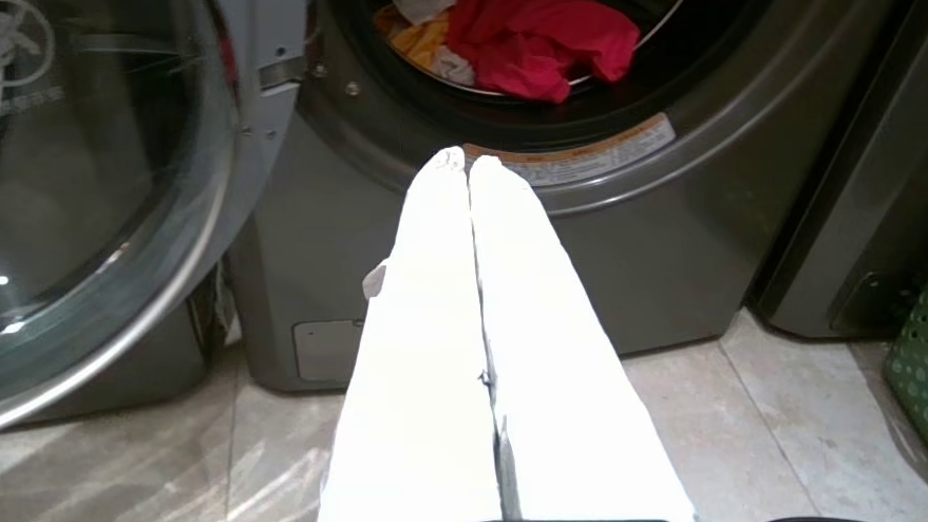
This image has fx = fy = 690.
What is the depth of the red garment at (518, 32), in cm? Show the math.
Physical span ~ 20.8 cm
Endpoints: (451, 16), (630, 60)
Span in pixels = sqrt((630 - 451)**2 + (60 - 16)**2) = 184 px
Distance from the camera = focal length * physical span / span in pixels = 690 * 20.8 / 184 = 78.0 cm
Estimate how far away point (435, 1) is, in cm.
80.2
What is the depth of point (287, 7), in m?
0.485
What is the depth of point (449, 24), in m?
0.801
